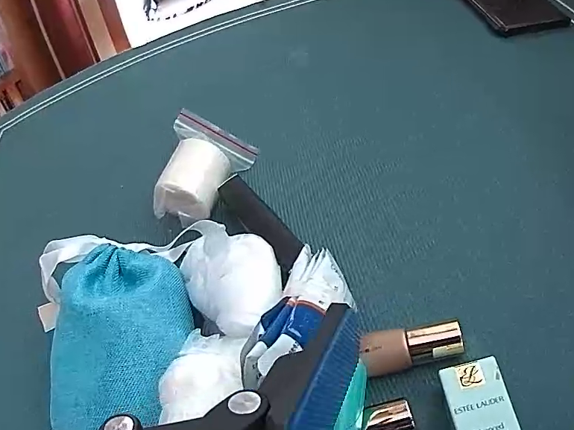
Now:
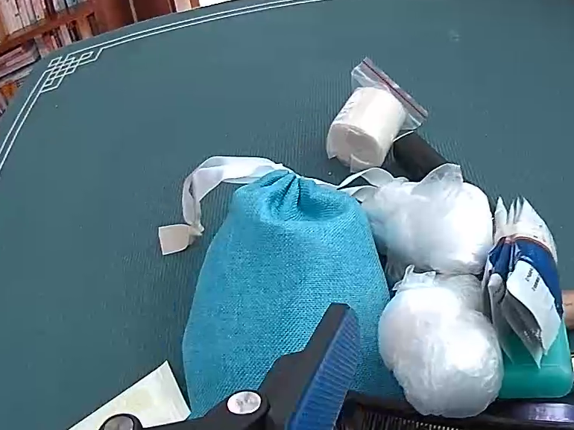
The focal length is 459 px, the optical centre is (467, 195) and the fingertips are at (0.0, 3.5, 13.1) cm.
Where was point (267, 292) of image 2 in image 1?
[88, 368]
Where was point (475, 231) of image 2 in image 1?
[261, 289]
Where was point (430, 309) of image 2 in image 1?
[192, 380]
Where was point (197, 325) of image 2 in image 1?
[54, 399]
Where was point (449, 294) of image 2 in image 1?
[219, 361]
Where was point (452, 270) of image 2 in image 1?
[234, 332]
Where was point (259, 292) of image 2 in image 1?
[83, 368]
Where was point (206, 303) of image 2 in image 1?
[56, 380]
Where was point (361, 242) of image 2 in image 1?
[163, 308]
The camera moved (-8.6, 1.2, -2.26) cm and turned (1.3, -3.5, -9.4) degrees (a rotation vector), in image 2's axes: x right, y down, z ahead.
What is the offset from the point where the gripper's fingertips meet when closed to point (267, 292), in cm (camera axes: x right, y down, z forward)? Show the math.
Match in image 1: (88, 368)
Lens distortion: too large to triangulate
Estimated depth ≈ 16.8 cm
Right of the camera ≈ -8.0 cm
Down from the camera ≈ 3.9 cm
From the fingertips = (right, down, depth) - fingertips = (-8.0, 3.9, 16.8) - (0.0, 3.5, 13.1) = (-8.0, 0.4, 3.7) cm
If I closed now, would that point be between the fingertips? no
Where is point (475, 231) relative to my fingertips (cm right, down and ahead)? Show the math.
Match in image 1: (261, 289)
Lens distortion: too large to triangulate
Estimated depth ≈ 20.1 cm
Right of the camera = (x - centre x) × depth / focal length = (475 - 467) × 20.1 / 459 = 0.4 cm
Down from the camera = (y - centre y) × depth / focal length = (231 - 195) × 20.1 / 459 = 1.6 cm
From the fingertips = (right, down, depth) - fingertips = (0.4, 1.6, 20.1) - (0.0, 3.5, 13.1) = (0.4, -1.9, 7.0) cm
If I closed now, would that point be between the fingertips? no
